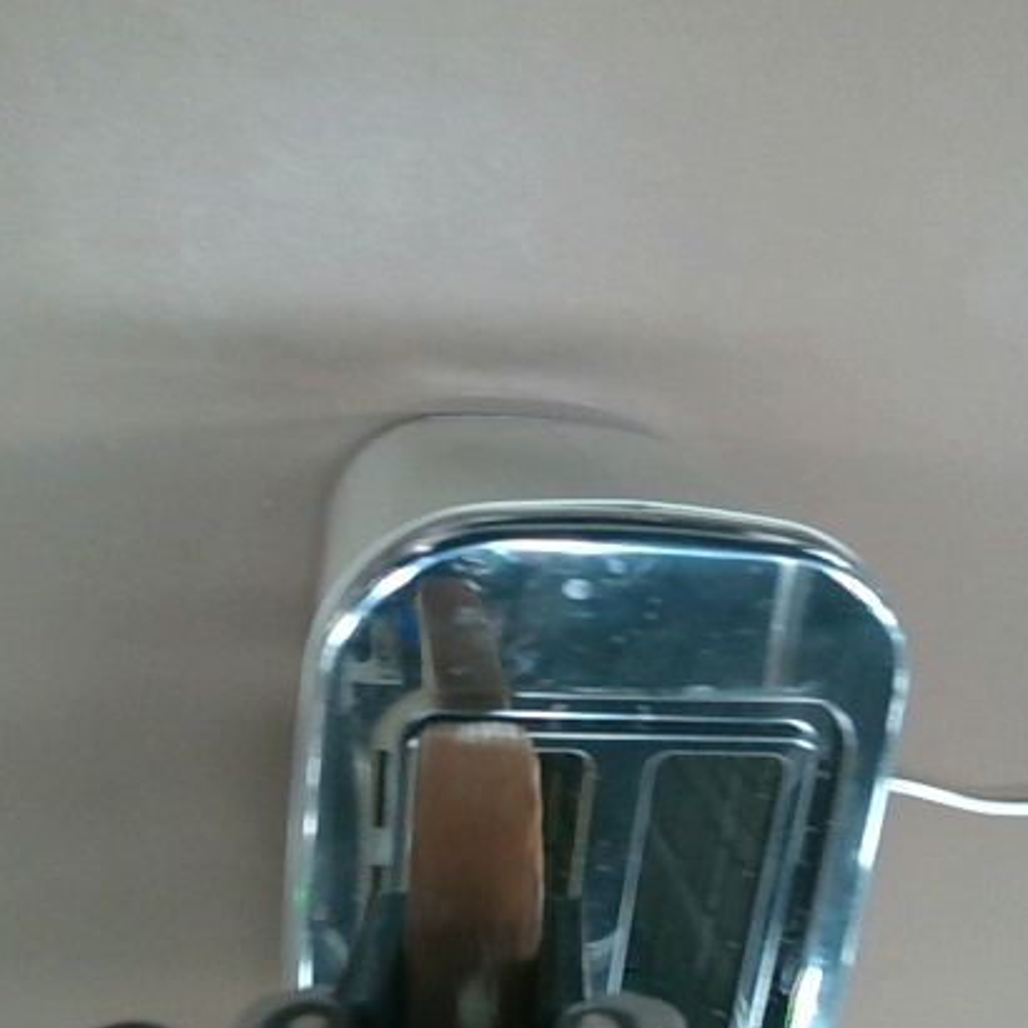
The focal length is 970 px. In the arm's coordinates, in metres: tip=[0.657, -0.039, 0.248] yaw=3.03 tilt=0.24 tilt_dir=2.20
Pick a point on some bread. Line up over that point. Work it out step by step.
Bread: at (472, 936)
Where the gripper would land: (484, 956)
Error right in the image ≈ -0.004 m
Error up in the image ≈ 0.019 m
Image right, in the arm's axes = (cos(yaw), sin(yaw)) = (cos(3.03), sin(3.03)) = (-0.994, 0.111)
Image up, in the arm's axes = (-sin(yaw), cos(yaw)) = (-0.111, -0.994)
Move = error right × image right + error up × image up = -0.004 × (-0.994, 0.111) + 0.019 × (-0.111, -0.994) = (0.002, -0.019) m
Target = tip + move = (0.657, -0.039) + (0.002, -0.019) = (0.659, -0.058) m
Distance to move = √(0.002² + (-0.019)²) = 0.019 m
Lined up before the move (within 0.02 m)? 0.019 < 0.02, so yes
